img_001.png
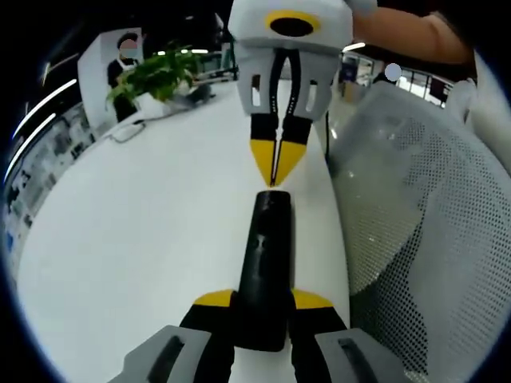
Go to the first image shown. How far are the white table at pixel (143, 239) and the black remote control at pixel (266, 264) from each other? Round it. 0.15 meters
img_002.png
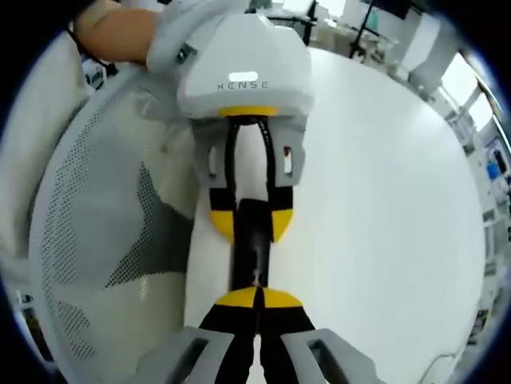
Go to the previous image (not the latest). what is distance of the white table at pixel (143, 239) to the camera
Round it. 0.16 meters
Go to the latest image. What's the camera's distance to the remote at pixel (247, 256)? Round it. 0.17 meters
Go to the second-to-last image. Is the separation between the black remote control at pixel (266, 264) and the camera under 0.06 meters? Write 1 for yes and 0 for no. 0
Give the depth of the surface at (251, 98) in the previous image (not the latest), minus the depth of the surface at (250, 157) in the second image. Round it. -0.11 meters
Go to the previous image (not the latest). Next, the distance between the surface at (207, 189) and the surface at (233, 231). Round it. 0.08 meters
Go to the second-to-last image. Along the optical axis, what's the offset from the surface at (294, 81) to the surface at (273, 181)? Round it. 0.05 meters
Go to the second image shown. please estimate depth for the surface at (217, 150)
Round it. 0.13 meters
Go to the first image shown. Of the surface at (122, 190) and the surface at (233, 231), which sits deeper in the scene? the surface at (122, 190)
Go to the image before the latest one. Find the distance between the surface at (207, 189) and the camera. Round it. 0.21 meters
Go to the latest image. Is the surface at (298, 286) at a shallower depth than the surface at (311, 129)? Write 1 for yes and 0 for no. 1
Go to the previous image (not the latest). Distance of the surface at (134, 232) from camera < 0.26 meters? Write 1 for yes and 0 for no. 1
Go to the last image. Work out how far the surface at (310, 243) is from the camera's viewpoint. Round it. 0.19 meters
